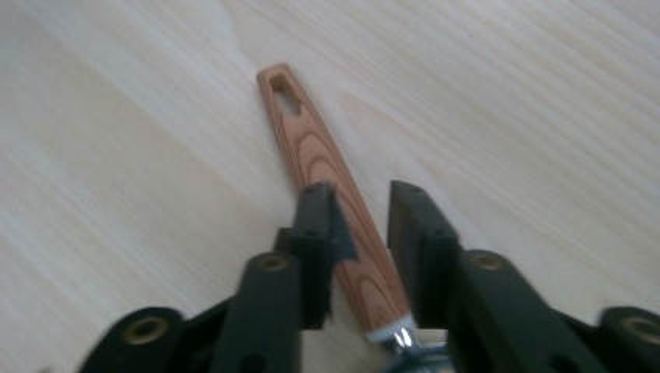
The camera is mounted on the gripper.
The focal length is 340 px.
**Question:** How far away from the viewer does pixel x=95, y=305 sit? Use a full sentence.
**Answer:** Pixel x=95, y=305 appears at a camera distance of 148 millimetres.

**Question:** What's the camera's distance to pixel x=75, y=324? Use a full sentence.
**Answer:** The z-distance from the camera to pixel x=75, y=324 is 146 millimetres.

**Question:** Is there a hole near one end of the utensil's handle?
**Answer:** Yes, there is a hole near the end of the handle.

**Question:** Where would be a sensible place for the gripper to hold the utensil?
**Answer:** Around the middle of its handle

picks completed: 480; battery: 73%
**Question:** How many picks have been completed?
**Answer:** 480 picks

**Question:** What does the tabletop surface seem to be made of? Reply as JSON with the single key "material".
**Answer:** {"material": "wood"}

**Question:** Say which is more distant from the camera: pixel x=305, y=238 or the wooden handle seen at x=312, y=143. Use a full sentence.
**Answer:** In this photo, of pixel x=305, y=238 and the wooden handle seen at x=312, y=143, the more distant one is the wooden handle seen at x=312, y=143.

